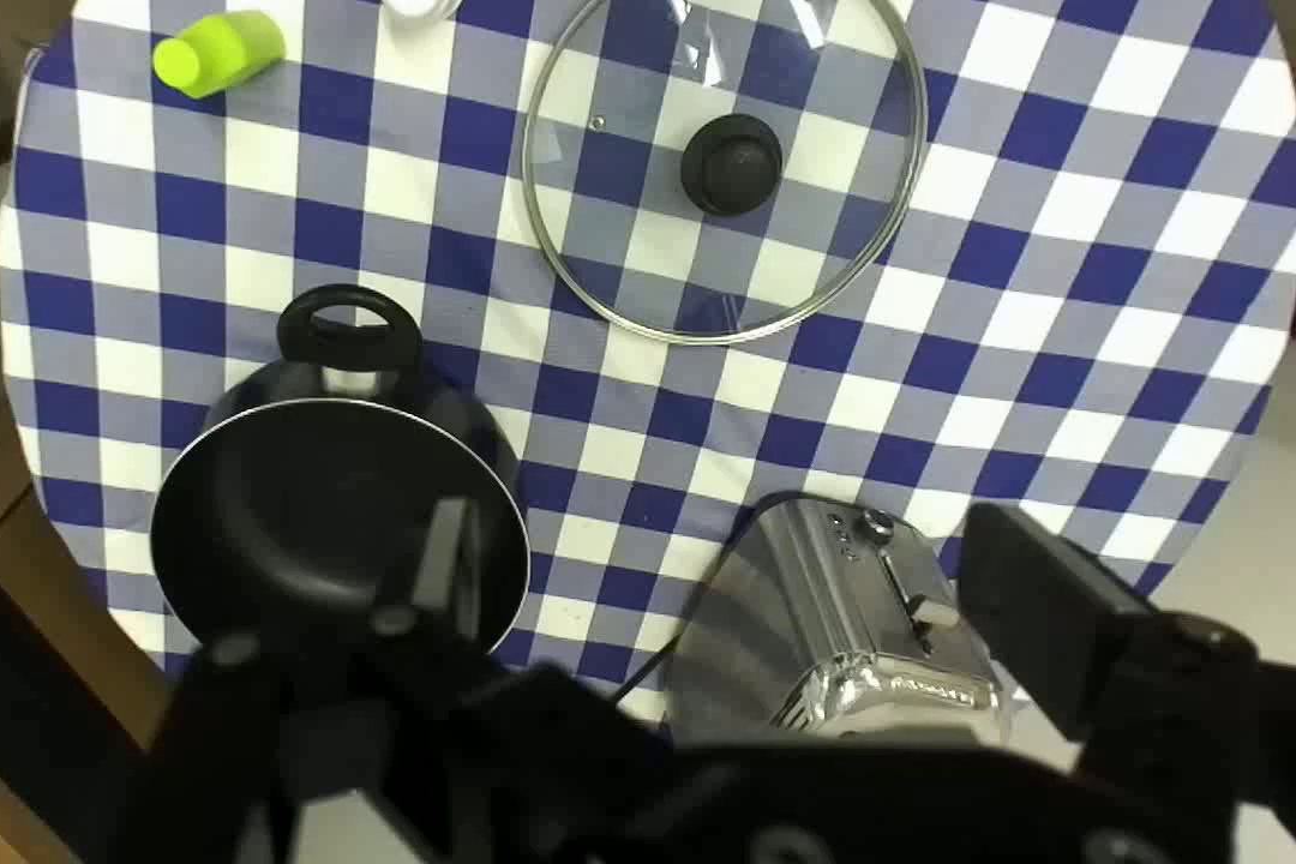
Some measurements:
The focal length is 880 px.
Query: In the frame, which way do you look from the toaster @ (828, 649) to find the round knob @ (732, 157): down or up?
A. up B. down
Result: A. up
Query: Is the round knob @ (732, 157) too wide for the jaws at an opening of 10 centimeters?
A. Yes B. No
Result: B. No
